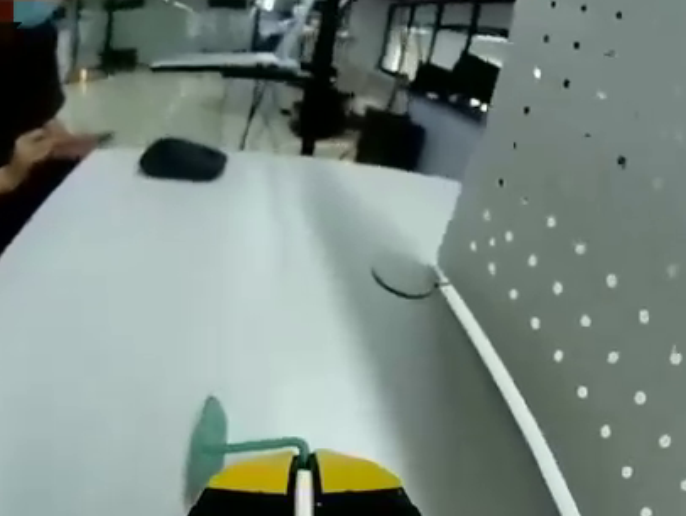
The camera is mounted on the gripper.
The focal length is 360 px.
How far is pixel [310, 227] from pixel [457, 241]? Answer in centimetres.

12.5 cm.

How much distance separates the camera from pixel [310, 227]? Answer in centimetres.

31.1 cm.

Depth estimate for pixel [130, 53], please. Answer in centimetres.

387.0 cm.

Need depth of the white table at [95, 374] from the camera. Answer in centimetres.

14.1 cm.

